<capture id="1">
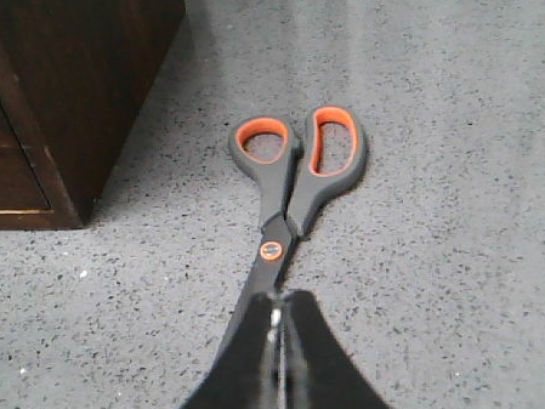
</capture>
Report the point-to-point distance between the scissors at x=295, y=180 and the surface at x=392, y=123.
Approximately 3.1 inches.
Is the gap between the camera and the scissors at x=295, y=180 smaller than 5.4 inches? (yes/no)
No.
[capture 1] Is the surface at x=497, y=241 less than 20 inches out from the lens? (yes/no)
Yes.
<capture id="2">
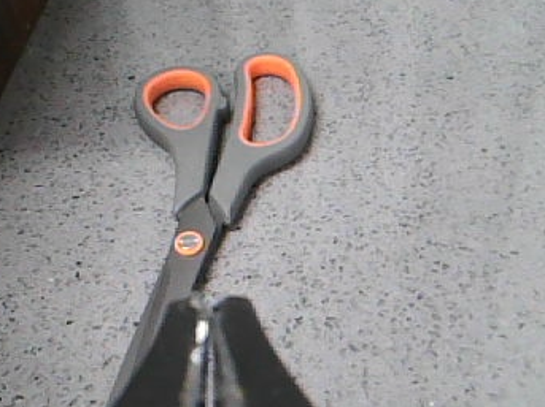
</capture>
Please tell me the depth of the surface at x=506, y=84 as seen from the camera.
It's 14.0 inches away.
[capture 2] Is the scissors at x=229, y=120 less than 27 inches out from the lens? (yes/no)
Yes.
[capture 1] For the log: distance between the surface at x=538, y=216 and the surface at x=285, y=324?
Around 9.3 inches.
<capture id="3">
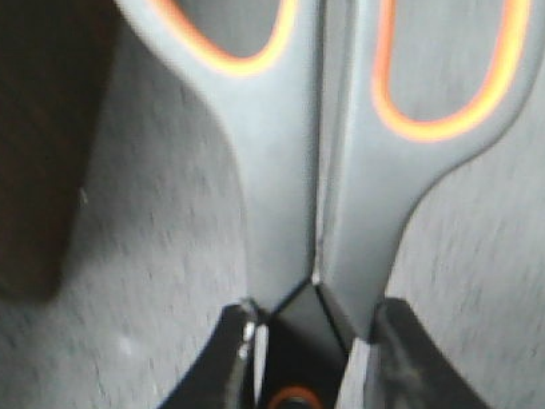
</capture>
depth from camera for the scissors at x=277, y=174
It's about 4.5 inches away.
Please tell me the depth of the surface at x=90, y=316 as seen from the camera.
Around 12.3 inches.
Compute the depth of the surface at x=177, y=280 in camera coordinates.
Around 12.4 inches.
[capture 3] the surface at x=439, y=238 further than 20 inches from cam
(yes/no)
No.
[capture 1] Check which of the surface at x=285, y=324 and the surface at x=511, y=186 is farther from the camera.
The more distant is the surface at x=511, y=186.
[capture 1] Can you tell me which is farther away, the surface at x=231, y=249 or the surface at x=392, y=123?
The surface at x=392, y=123 lies farther out.
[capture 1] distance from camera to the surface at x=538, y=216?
Close to 11.6 inches.
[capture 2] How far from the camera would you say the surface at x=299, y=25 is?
Roughly 15.7 inches from the viewpoint.
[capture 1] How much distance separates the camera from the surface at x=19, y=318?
It's about 11.3 inches away.
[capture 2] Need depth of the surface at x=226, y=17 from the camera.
Somewhere near 16.1 inches.
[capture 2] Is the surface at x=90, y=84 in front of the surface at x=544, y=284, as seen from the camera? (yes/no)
No.
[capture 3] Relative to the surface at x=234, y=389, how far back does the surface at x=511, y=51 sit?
I'd say 0.9 inches.
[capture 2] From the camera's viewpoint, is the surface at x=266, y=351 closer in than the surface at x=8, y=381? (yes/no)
Yes.
